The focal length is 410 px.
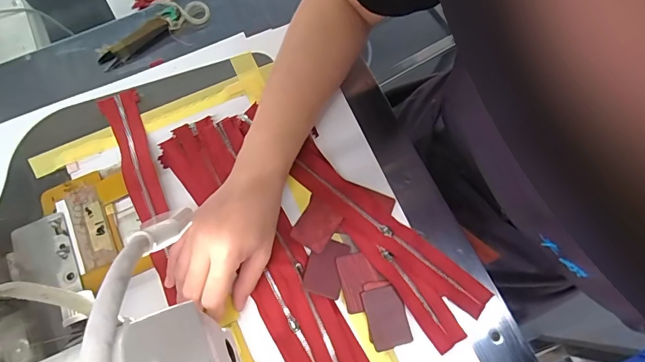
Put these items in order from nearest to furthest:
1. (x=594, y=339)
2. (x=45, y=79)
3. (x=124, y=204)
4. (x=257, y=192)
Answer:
1. (x=257, y=192)
2. (x=124, y=204)
3. (x=45, y=79)
4. (x=594, y=339)

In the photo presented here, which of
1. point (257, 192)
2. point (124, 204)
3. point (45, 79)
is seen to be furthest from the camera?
point (45, 79)

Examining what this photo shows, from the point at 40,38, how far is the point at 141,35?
29.5 cm

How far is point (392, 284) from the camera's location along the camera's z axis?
37.5 centimetres

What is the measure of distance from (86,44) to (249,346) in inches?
14.70

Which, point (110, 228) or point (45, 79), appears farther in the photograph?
point (45, 79)

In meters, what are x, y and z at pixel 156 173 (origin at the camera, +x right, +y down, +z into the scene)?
(-0.169, -0.007, 0.404)

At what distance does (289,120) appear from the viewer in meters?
0.358

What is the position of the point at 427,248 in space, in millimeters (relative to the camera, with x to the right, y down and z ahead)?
(96, 62, 385)

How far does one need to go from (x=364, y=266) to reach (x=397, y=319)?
0.053m

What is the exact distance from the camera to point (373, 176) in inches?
16.59

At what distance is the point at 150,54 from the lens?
0.443 metres

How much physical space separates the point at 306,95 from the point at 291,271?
0.524 feet

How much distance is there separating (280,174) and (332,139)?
8.0cm

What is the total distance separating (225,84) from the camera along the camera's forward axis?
0.432 metres

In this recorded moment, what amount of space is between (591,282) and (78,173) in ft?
1.480

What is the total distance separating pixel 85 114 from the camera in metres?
0.424

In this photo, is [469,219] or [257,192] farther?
[469,219]

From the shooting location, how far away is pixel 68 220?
1.239 feet

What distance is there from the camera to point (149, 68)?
43.5 cm

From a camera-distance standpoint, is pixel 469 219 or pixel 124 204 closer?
pixel 124 204

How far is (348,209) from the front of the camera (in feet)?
1.283

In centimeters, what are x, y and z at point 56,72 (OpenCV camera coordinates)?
(-29.9, -12.2, 43.4)
